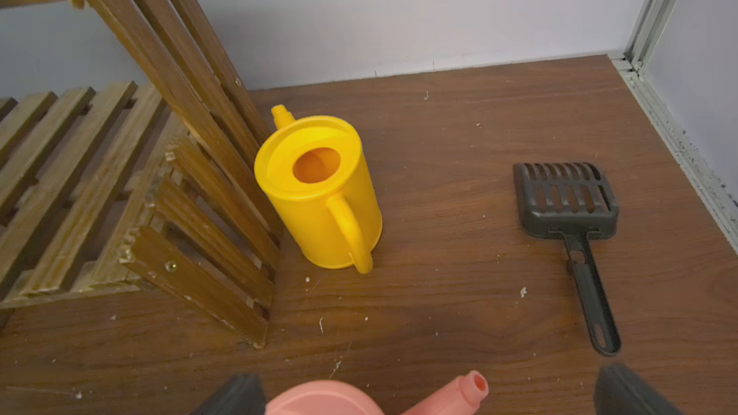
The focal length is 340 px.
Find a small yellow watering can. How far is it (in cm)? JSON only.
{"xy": [310, 164], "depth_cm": 32.0}
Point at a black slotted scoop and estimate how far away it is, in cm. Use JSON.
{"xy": [568, 207], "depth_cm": 34.9}
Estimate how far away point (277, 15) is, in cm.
50.3
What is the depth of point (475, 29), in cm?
54.1
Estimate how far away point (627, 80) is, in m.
0.562
